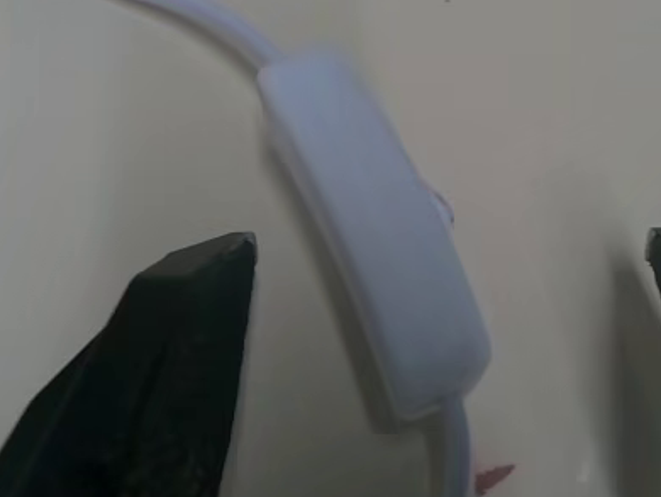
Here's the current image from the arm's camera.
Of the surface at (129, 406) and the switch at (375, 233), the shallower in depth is the surface at (129, 406).
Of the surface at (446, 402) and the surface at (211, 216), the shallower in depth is the surface at (446, 402).
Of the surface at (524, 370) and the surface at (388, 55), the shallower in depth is the surface at (524, 370).
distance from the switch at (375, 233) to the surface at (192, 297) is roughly 28 mm
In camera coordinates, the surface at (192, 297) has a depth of 78 mm.
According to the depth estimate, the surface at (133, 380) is 68 mm from the camera.
